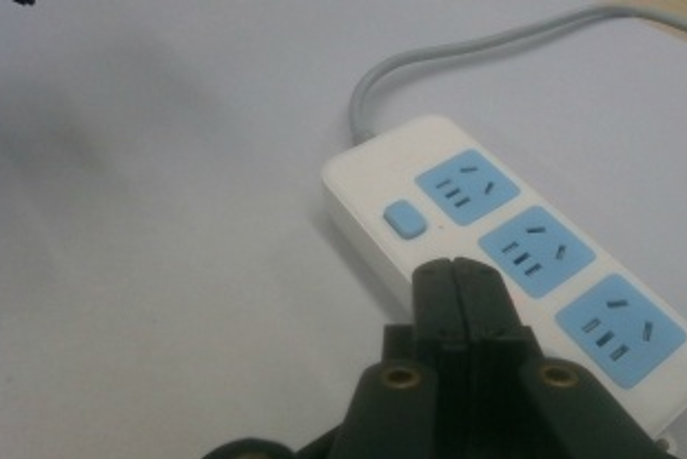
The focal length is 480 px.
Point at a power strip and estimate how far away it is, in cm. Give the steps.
Location: (428, 198)
Edge pixels: (351, 149), (672, 418)
Size in the image = sqrt((672 - 351)**2 + (418 - 149)**2) = 419 px
Physical size ~ 16.3 cm
Depth = focal length * physical size / size in the image = 480 * 16.3 / 419 = 18.7 cm
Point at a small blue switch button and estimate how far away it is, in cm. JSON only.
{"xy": [404, 218], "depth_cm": 19.3}
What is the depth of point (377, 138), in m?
0.223
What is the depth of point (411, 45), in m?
0.311
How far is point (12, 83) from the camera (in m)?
0.293
